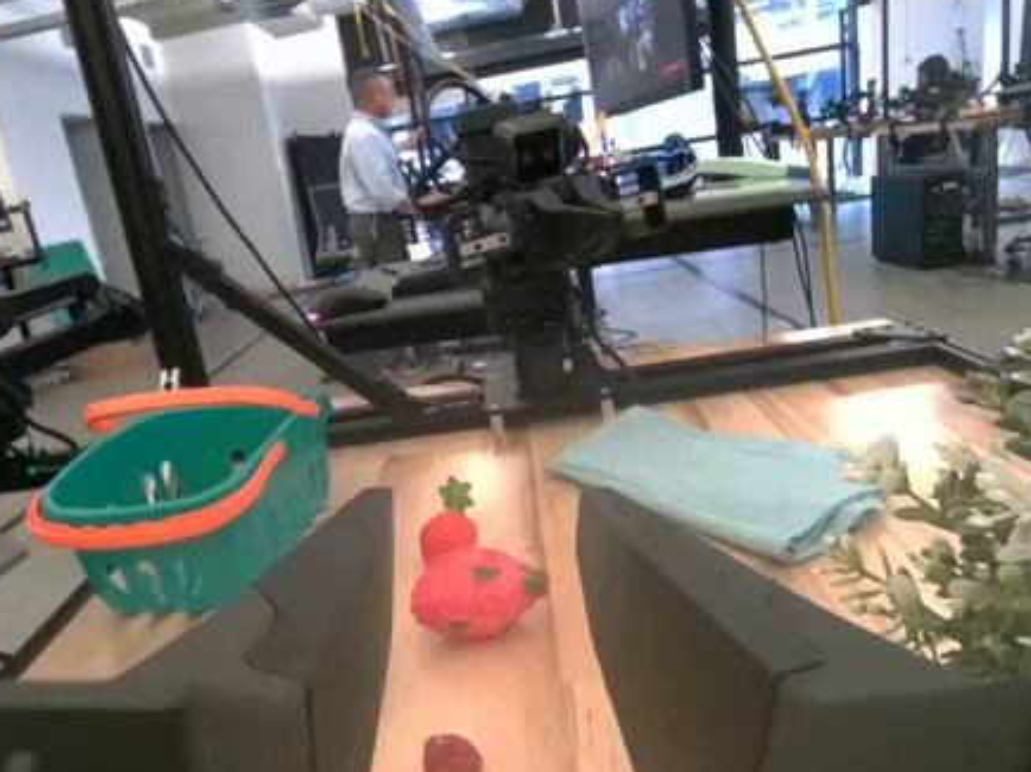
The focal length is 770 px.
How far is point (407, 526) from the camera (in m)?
0.592
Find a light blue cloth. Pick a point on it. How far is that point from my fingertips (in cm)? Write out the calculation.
Where the fingertips would meet: pixel (499, 508), depth: about 10.9 cm
Light blue cloth: pixel (758, 492), depth: about 52.0 cm
Ahead = object depth - fingertip depth = 52.0 - 10.9 = 41.1 cm
Right of the fingertips: about 21.6 cm
Down from the fingertips: about 6.0 cm
Straight-line distance = sqrt(ahead^2 + right^2 + down^2) = sqrt(41.1^2 + 21.6^2 + 6.0^2) = 46.8 cm
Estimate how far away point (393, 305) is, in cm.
117.0
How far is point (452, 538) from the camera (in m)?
0.506
